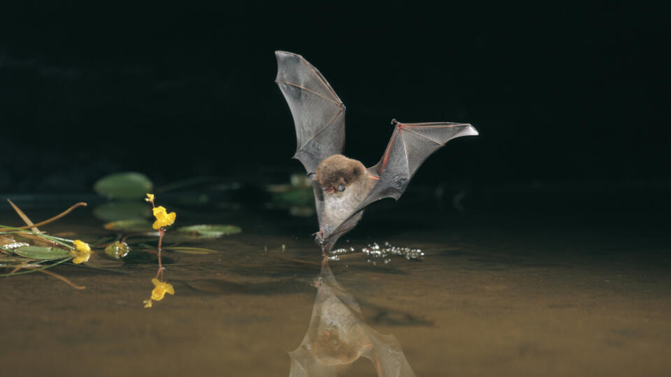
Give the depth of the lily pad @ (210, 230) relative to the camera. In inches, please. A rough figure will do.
20 in
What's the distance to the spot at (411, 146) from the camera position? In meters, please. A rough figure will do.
0.42 m
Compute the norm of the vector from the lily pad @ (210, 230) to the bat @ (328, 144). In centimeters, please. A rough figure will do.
12 cm
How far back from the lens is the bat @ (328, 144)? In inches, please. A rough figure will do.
18 in
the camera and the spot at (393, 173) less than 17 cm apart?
no
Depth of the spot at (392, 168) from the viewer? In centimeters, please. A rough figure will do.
41 cm
